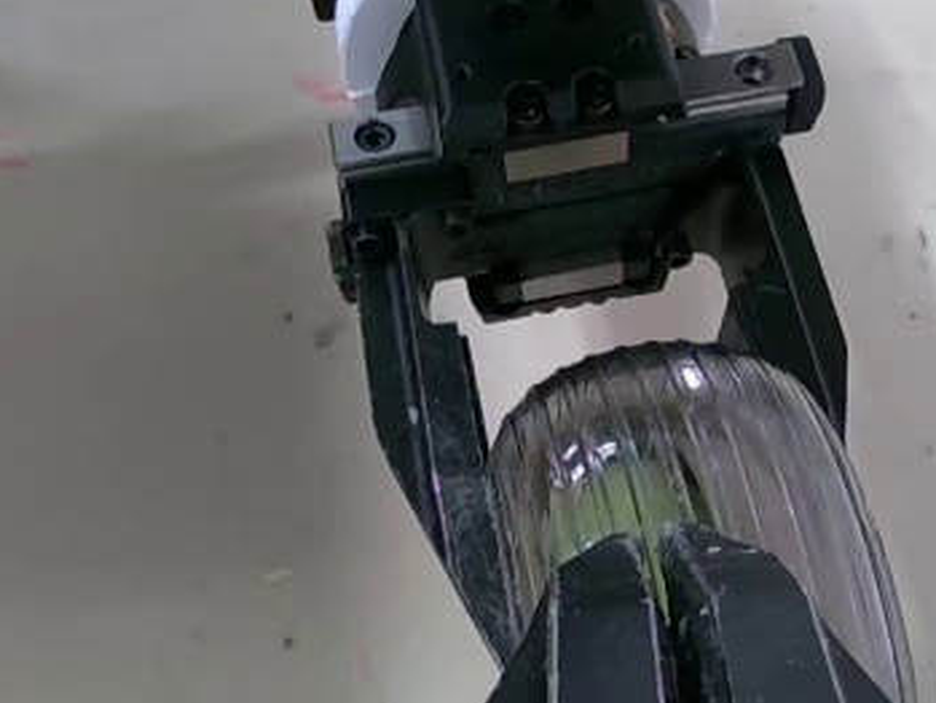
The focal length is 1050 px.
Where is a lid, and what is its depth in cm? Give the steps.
Location: (728, 497)
Edges: (493, 453), (884, 548)
Apparent size = √((884 − 493)² + (548 − 453)²) = 402 px
Real size ≈ 4.9 cm
Distance = focal length × real size / apparent size = 1050 × 4.9 / 402 = 12.8 cm
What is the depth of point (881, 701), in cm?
6.7
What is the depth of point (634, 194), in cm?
15.7
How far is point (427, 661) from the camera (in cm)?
20.9
